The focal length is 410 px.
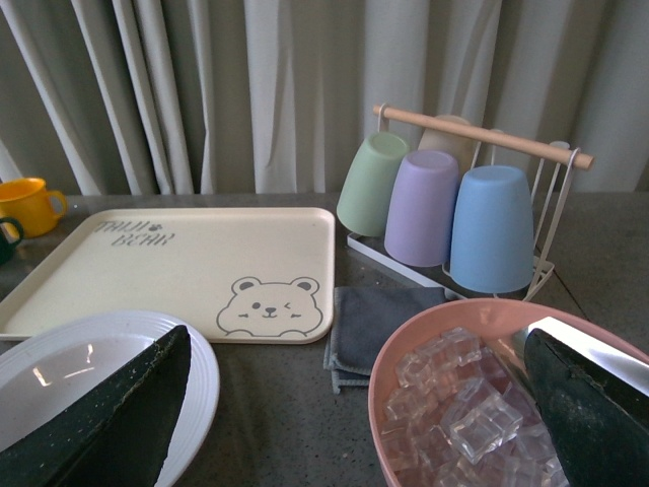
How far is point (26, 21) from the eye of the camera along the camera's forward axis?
55.4cm

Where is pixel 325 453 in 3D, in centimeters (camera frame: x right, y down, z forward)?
(0.0, 15.9, 31.1)

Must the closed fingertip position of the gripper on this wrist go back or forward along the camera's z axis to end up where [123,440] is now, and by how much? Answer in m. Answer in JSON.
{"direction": "back", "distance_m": 0.028}

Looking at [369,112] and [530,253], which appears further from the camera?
[369,112]

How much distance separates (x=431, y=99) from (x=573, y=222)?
0.280 metres

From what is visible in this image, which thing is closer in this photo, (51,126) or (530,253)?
(530,253)

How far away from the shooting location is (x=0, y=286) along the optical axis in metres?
0.499

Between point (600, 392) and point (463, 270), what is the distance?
0.326 metres

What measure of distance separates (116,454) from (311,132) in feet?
1.982

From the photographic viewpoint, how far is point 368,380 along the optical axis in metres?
0.364

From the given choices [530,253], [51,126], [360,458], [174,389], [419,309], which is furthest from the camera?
[51,126]

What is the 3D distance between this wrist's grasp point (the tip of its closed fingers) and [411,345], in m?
0.216

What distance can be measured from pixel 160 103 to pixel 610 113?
688mm

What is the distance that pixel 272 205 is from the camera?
65.7 centimetres

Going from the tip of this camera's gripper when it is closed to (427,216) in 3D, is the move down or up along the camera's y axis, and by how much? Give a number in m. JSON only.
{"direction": "up", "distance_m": 0.053}

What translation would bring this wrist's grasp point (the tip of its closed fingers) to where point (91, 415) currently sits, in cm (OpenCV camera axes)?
(-4.7, 0.6, -3.2)

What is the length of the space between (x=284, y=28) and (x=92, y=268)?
40.2 centimetres

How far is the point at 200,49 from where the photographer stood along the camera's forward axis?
556 millimetres

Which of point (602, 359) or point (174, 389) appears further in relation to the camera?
point (602, 359)

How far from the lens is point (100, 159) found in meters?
0.691

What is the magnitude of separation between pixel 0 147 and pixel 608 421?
2.747 ft

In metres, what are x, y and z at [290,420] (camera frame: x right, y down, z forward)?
(-0.028, 0.144, 0.336)

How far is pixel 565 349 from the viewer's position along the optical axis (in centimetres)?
8.8

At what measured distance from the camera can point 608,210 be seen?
0.626 metres

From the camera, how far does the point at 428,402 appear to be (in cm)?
28.4

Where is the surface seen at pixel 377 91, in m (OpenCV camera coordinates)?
(0.077, -0.228, 0.588)

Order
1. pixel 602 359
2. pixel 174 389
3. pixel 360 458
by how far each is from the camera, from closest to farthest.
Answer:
pixel 174 389 → pixel 602 359 → pixel 360 458
